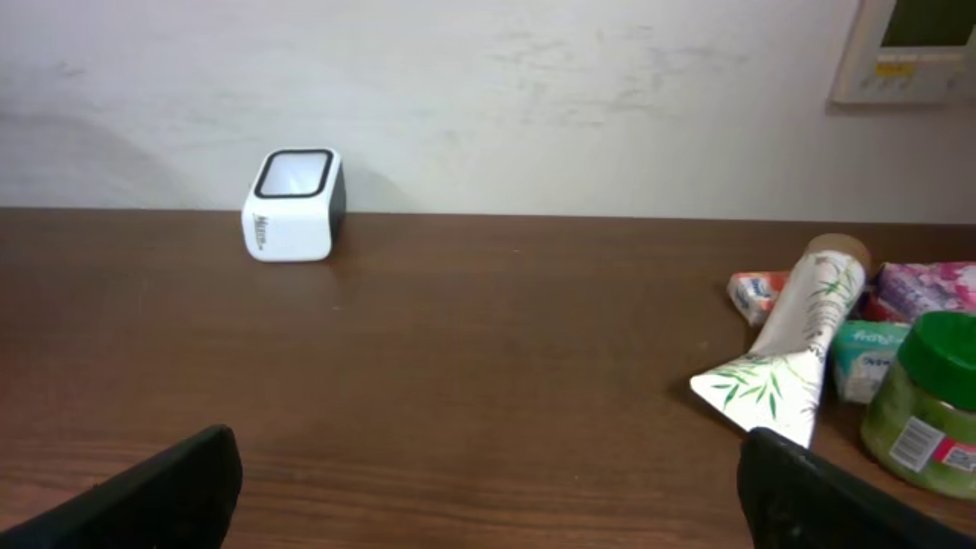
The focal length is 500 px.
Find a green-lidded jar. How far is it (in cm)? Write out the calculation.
Pixel: (927, 404)
Opposite edges: (918, 319), (918, 484)
Apparent size = 484 - 319 = 165 px
Actual size ~ 9.2 cm
Distance from the camera = focal length * actual size / apparent size = 500 * 9.2 / 165 = 27.9 cm
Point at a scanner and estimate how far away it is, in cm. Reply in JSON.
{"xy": [293, 205], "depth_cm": 50.7}
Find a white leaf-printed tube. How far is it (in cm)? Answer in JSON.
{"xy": [786, 346], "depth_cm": 34.7}
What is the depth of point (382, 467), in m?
0.300
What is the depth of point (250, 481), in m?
0.290
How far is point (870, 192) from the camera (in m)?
0.593
